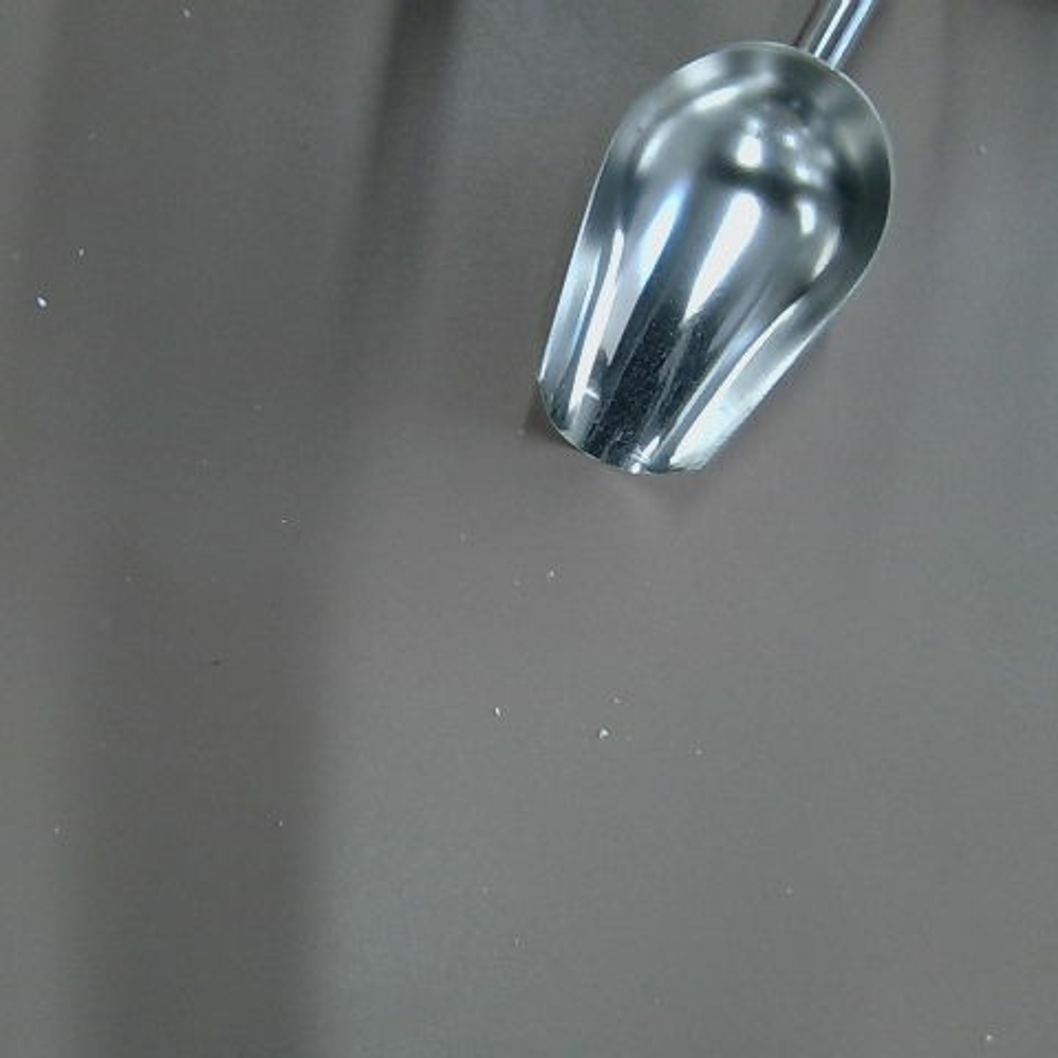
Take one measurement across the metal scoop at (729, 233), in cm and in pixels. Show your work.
Actual size ≈ 14.8 cm
Opposite edges: (645, 473), (796, 45)
Size in the image = √((796 - 645)² + (473 - 45)²) = 454 px
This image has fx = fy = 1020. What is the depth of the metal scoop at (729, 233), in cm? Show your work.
Depth = focal length × actual size / size in the image = 1020 × 14.8 / 454 = 33.3 cm
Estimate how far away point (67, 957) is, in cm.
38.0
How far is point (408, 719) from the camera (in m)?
0.381
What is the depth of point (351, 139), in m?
0.376
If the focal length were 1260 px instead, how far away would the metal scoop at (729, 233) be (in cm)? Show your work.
Depth = focal length × actual size / size in the image = 1260 × 14.8 / 454 = 41.1 cm
